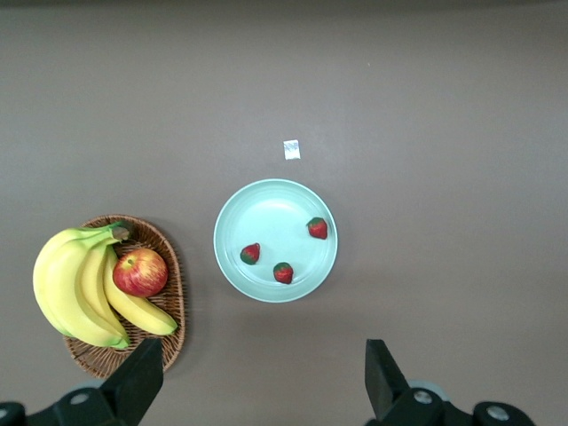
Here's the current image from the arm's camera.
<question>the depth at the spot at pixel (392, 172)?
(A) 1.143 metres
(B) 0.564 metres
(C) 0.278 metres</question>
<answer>B</answer>
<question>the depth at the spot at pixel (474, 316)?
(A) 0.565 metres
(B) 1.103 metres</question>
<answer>A</answer>
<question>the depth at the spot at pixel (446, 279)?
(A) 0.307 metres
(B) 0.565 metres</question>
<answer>B</answer>
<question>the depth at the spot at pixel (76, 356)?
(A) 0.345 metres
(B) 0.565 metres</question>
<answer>B</answer>
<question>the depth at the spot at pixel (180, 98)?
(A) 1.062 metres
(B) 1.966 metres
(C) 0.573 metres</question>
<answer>C</answer>
